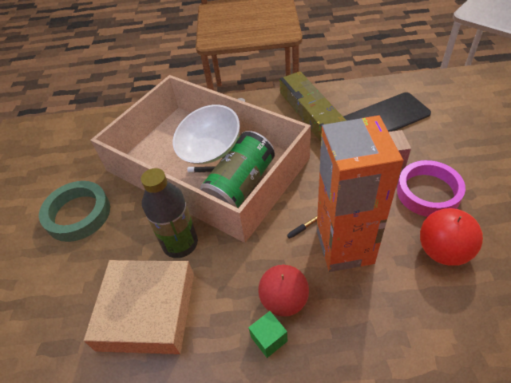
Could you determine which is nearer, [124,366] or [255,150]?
[124,366]

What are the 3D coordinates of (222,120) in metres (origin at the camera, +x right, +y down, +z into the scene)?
(-0.055, -0.116, 0.688)

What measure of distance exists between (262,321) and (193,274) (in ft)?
0.440

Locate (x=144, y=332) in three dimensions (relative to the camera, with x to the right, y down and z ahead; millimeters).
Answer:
(-134, 171, 508)

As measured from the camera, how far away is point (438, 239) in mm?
534

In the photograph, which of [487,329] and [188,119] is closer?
[487,329]

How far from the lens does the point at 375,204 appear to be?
474 millimetres

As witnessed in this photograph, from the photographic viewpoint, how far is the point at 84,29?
281.6 centimetres

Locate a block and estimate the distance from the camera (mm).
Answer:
(268, 333), 500 mm

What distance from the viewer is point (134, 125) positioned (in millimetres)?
751

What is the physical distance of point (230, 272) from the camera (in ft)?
1.949

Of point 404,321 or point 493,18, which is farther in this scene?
point 493,18

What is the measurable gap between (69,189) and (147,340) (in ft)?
1.040

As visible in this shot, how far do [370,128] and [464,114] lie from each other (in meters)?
0.404

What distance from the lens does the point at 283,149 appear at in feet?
2.418

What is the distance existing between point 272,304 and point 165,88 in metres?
0.468

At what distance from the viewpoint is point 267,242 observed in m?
0.621

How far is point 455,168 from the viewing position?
0.681m
